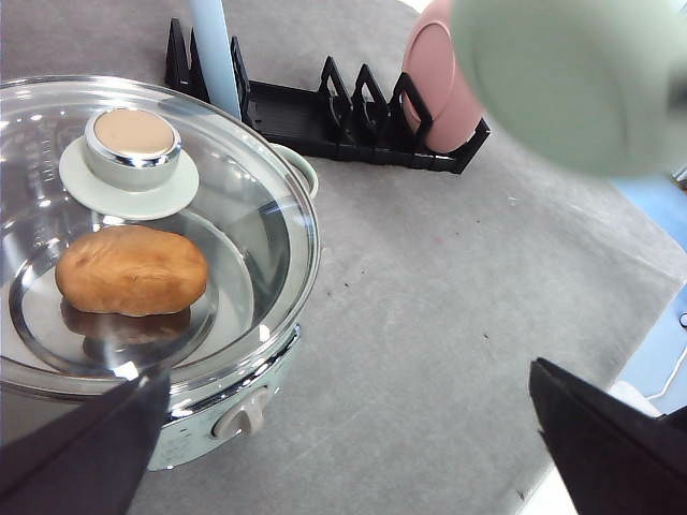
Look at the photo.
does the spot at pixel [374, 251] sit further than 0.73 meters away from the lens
no
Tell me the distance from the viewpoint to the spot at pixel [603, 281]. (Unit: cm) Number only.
69.0
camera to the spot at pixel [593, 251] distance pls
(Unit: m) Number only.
0.731
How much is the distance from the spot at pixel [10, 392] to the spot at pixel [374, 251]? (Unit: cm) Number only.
38.7
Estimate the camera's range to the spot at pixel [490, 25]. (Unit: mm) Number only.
302
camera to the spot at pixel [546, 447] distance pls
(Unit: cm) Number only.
9.7
